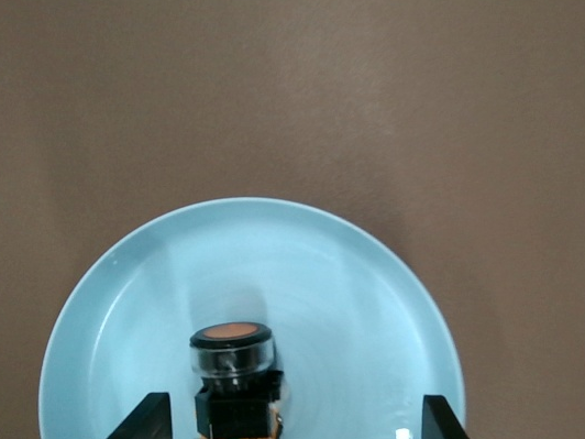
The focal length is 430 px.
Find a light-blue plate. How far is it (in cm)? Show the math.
Location: (365, 344)
Opposite edges: (45, 357), (456, 357)
Apparent size = 456 − 45 = 411 px
True size ≈ 18.1 cm
Depth = focal length × true size ÷ apparent size = 430 × 18.1 ÷ 411 = 18.9 cm
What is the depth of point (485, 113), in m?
0.20
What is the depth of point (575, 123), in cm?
20.2
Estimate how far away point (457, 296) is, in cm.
20.5
